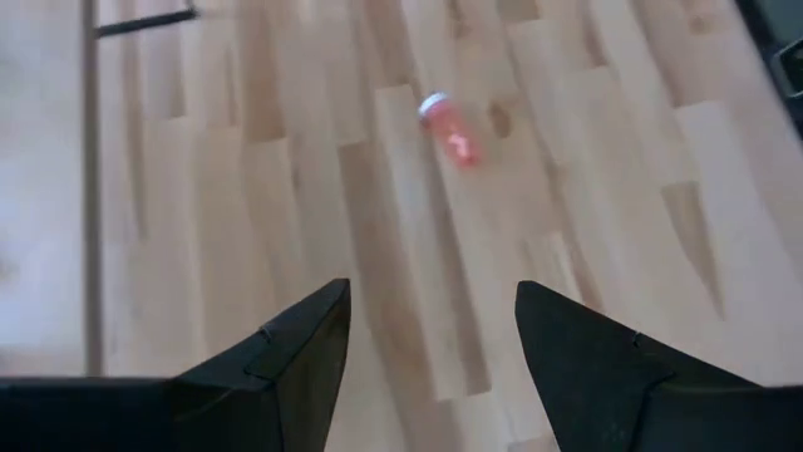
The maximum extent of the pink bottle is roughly 7.0 cm.
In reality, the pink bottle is 3.1 cm wide.
